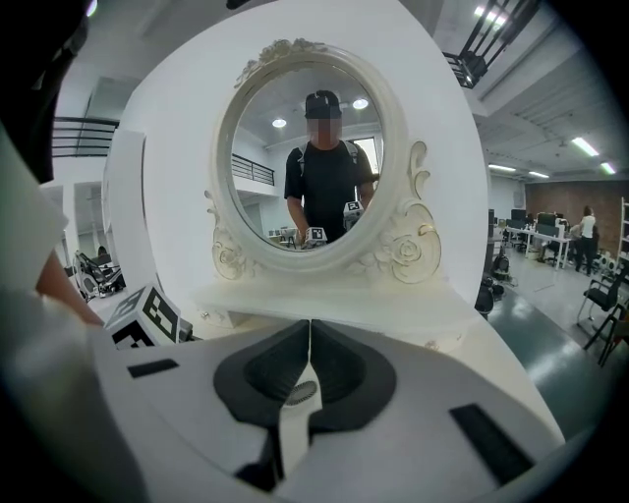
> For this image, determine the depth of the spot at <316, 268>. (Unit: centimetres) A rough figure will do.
35 centimeters
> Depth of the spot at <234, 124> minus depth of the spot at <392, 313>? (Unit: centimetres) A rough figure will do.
10 centimeters
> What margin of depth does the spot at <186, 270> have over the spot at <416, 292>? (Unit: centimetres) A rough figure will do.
26 centimeters
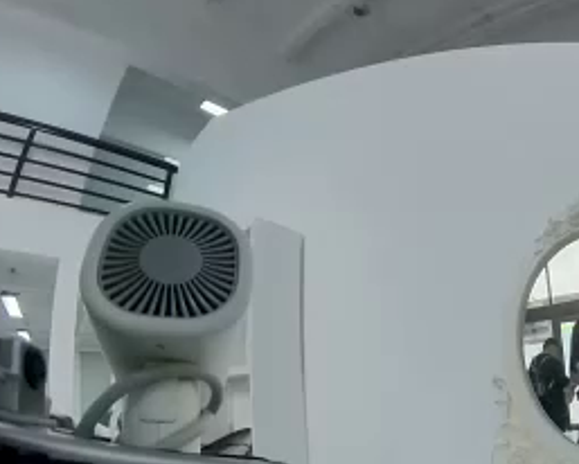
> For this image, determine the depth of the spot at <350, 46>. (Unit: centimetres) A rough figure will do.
391 centimeters
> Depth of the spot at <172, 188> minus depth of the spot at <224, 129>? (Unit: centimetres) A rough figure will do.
98 centimeters
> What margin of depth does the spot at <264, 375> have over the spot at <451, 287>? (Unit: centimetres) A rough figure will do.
38 centimeters
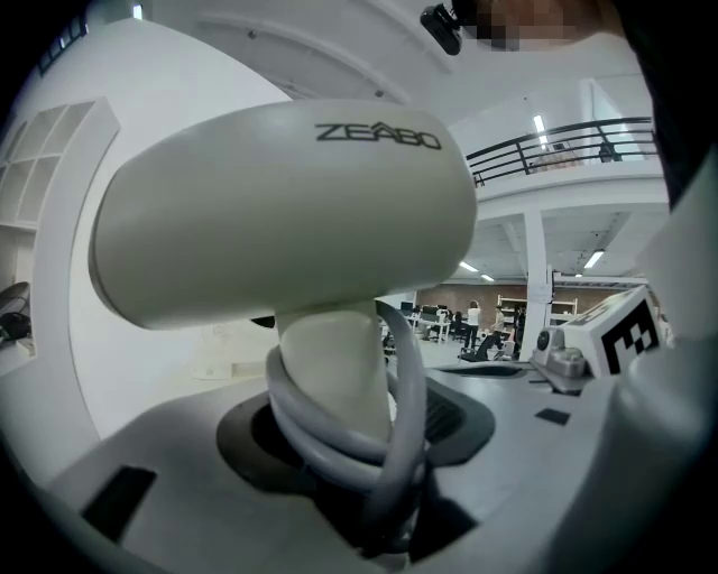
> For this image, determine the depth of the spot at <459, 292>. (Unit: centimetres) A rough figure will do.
511 centimeters
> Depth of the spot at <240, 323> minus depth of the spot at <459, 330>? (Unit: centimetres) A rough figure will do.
-386 centimeters
